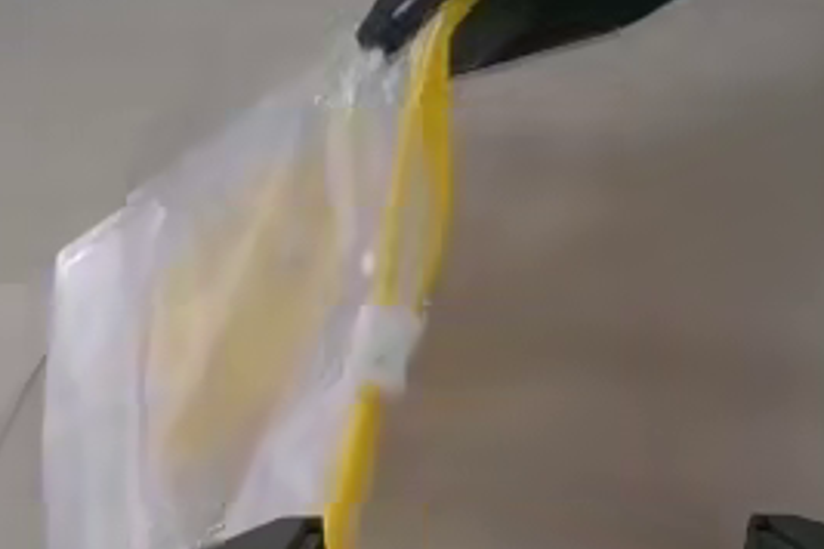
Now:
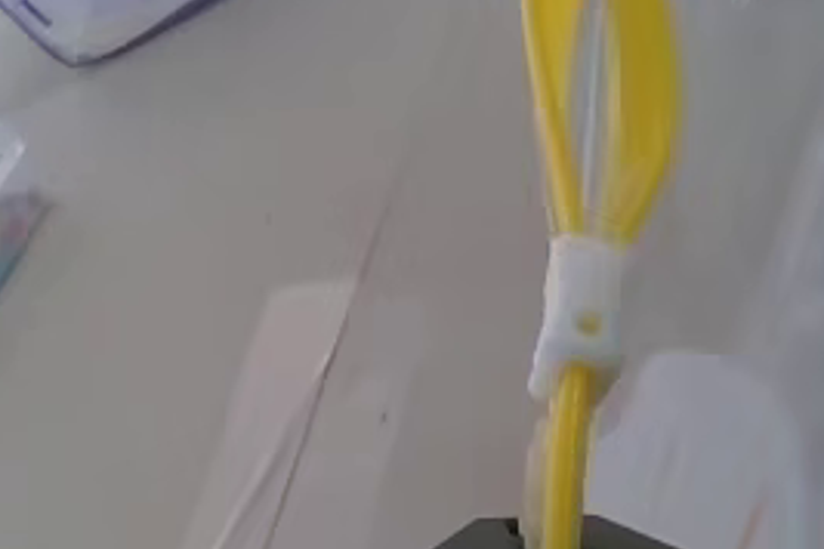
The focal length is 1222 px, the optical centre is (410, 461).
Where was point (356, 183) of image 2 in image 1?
[91, 190]
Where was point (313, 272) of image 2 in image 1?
[33, 275]
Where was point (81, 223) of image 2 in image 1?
out of view
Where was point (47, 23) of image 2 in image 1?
out of view
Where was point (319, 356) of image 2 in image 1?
[24, 364]
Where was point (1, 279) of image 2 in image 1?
out of view
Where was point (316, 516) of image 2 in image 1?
out of view
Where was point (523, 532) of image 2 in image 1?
on the gripper
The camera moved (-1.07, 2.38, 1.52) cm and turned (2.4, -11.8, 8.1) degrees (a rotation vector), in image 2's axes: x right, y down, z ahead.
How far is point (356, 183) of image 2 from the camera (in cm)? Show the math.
Match in image 1: (91, 190)
Lens distortion: small
Corrected for the turn = (91, 190) rotated by (-2.4, 11.8, -8.1) degrees = (321, 280)
Parallax in y = 280 - 183 = 97 px
Pixels from centre = 280 - 461 = -181 px
Depth = (focal length × move down - pixels from centre × move ahead) / parallax = (1222 × 2.38 - (-181) × 1.52) / 97 = (2908.36 - (-275.12)) / 97 = 3183.48 / 97 = 32.8 cm
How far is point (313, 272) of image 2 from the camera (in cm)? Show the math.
Match in image 1: (33, 275)
Lens distortion: small
Corrected for the turn = (33, 275) rotated by (-2.4, 11.8, -8.1) degrees = (278, 369)
Parallax in y = 369 - 272 = 97 px
Pixels from centre = 369 - 461 = -92 px
Depth = (focal length × move down - pixels from centre × move ahead) / parallax = (1222 × 2.38 - (-92) × 1.52) / 97 = (2908.36 - (-139.84)) / 97 = 3048.2 / 97 = 31.4 cm
